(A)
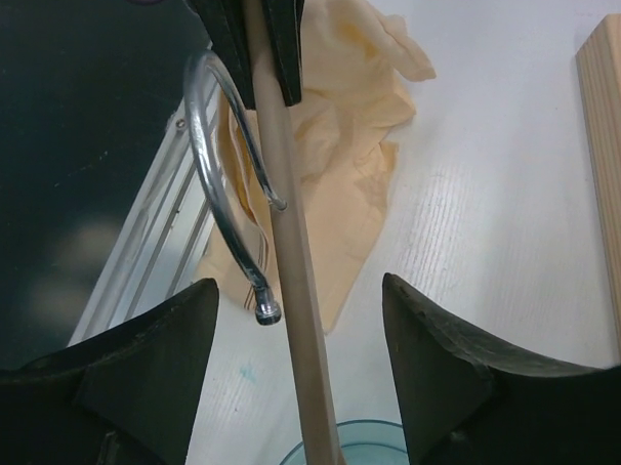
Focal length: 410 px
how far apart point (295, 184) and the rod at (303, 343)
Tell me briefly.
Approximately 5.5cm.
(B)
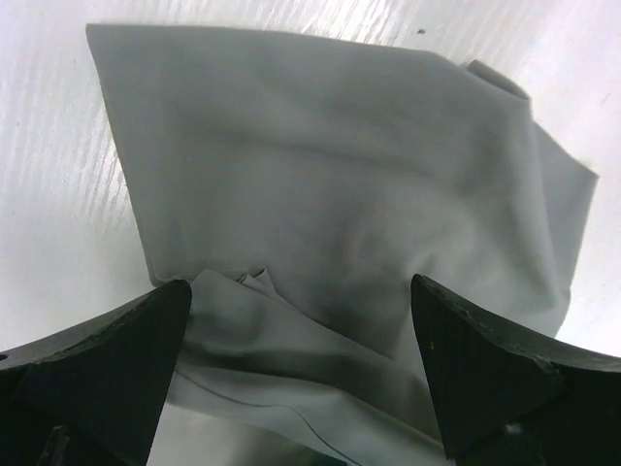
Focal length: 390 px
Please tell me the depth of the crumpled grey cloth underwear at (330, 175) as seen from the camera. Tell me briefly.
Estimated at 14.8cm.
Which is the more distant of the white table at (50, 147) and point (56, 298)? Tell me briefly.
Point (56, 298) is further away.
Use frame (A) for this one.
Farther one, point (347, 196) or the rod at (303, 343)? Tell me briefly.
That would be point (347, 196).
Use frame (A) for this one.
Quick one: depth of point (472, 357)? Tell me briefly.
Close to 7.3cm.
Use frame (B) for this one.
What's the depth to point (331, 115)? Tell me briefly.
13.7cm from the camera.
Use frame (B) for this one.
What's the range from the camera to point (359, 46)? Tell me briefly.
Point (359, 46) sits about 13.0cm away.
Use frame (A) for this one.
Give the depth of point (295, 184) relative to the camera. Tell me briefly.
About 14.3cm from the camera.
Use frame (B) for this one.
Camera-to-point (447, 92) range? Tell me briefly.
Maybe 13.1cm.
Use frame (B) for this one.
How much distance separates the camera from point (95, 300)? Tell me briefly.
15.8cm or so.
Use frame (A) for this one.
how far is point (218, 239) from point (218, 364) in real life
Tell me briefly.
Just about 11.4cm.
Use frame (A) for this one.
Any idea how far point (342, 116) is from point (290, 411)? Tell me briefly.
Straight line: 27.5cm.
